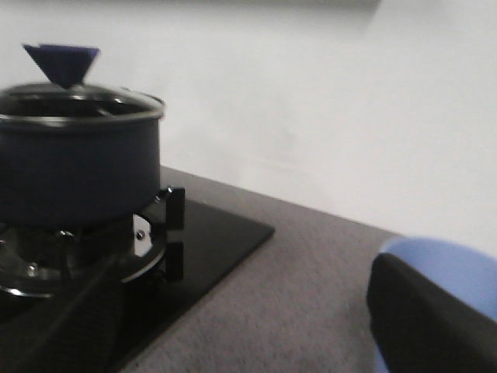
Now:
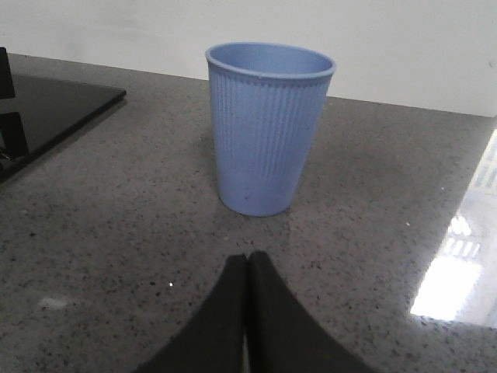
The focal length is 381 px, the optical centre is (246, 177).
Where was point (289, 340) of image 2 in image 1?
on the gripper
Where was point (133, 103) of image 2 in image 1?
[280, 243]
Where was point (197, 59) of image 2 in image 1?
[344, 198]
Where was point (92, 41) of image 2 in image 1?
[249, 170]
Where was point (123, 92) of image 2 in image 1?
[273, 230]
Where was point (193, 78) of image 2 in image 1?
[338, 217]
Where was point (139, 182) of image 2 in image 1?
[285, 361]
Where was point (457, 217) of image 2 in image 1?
out of view
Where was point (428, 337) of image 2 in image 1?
out of view
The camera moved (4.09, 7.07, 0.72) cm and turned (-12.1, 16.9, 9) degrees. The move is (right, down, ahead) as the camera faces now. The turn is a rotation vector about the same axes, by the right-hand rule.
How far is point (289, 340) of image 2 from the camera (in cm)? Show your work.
In image 1: it moves with the camera, so can't triangulate
Depth ≈ 7.0 cm
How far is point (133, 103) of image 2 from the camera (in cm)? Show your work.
In image 1: (280, 243)
Lens distortion: small
Without the rotation = (280, 243) rotated by (12.1, -16.9, -9) degrees = (170, 165)
Parallax in y = 165 − 103 = 62 px
Pixels from centre = 165 − 177 = -12 px
Depth = (focal length × move down − pixels from centre × move ahead) / parallax = (381 × 7.07 − (-12) × 0.72) / 62 = (2693.67 − (-8.64)) / 62 = 2702.31 / 62 = 43.6 cm
